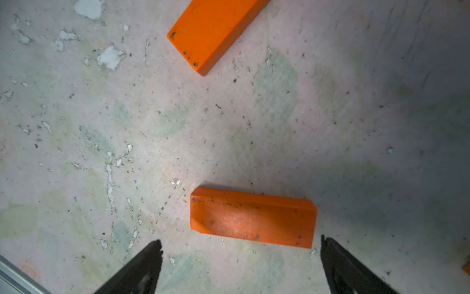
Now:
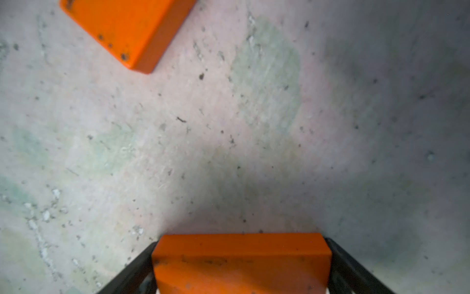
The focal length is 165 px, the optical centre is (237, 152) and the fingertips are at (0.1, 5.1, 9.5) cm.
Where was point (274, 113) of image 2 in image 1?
[278, 108]
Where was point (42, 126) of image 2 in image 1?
[133, 102]
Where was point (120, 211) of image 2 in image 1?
[167, 165]
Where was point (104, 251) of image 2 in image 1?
[150, 195]
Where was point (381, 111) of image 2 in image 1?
[352, 113]
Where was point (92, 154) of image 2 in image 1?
[158, 123]
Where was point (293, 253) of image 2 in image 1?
[289, 206]
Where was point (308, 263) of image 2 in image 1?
[300, 215]
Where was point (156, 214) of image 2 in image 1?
[190, 171]
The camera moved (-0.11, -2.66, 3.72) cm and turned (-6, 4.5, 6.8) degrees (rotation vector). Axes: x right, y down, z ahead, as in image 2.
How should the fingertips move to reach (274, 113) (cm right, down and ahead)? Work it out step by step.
Same point in image 1: (278, 108)
Lens distortion: small
Without the rotation = (278, 108) rotated by (6, -4.5, -6.8) degrees = (259, 86)
Shift in y = 86 − 113 = -27 px
Pixels from centre = 86 − 152 = -66 px
Depth = (focal length × move down − pixels from centre × move ahead) / shift = (165 × (-2.66) − (-66) × 3.72) / (-27) = (-438.9 − (-245.52)) / (-27) = -193.38 / (-27) = 7.2 cm
Right of the camera = (x − centre x) × depth / focal length = (274 − 237) × 7.2 / 165 = 1.6 cm
Down from the camera = (y − centre y) × depth / focal length = (113 − 152) × 7.2 / 165 = -1.7 cm
Offset = (right, down, depth) − fingertips = (1.6, -1.7, 7.2) − (0.1, 5.1, 9.5) = (1.5, -6.8, -2.3) cm
Would the fingertips close on that exact spot? no
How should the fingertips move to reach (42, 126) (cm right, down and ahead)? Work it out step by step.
Same point in image 1: (133, 102)
Lens distortion: small
Without the rotation = (133, 102) rotated by (6, -4.5, -6.8) degrees = (103, 94)
Shift in x = 103 − 42 = 61 px
Pixels from centre = 103 − 237 = -134 px
Depth = (focal length × move right − pixels from centre × move ahead) / shift = (165 × (-0.11) − (-134) × 3.72) / 61 = (-18.15 − (-498.48)) / 61 = 480.33 / 61 = 7.9 cm
Right of the camera = (x − centre x) × depth / focal length = (42 − 237) × 7.9 / 165 = -9.3 cm
Down from the camera = (y − centre y) × depth / focal length = (126 − 152) × 7.9 / 165 = -1.2 cm
Offset = (right, down, depth) − fingertips = (-9.3, -1.2, 7.9) − (0.1, 5.1, 9.5) = (-9.4, -6.3, -1.6) cm
Would the fingertips close on that exact spot? no
